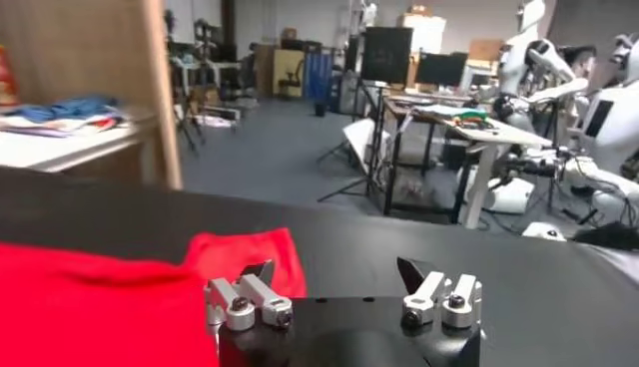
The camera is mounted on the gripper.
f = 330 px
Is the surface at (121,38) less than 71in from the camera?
Yes
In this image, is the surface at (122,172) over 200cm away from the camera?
No
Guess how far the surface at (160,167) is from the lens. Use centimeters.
123.9cm
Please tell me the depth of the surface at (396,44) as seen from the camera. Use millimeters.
1956mm
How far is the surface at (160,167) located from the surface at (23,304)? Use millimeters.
977mm
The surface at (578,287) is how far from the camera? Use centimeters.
43.9cm
